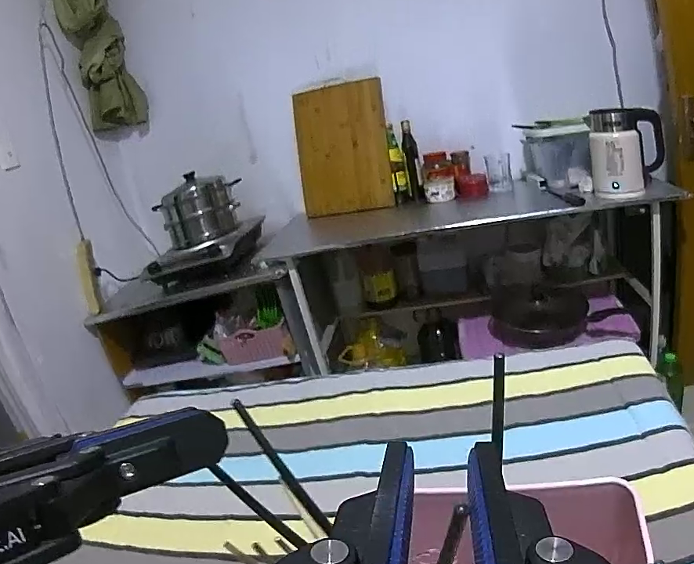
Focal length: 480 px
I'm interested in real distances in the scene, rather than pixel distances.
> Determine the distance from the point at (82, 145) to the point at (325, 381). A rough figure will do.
roughly 143 centimeters
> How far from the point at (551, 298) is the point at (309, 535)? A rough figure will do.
roughly 117 centimeters
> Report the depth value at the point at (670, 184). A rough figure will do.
roughly 113 centimeters
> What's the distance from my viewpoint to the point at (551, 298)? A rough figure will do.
roughly 135 centimeters
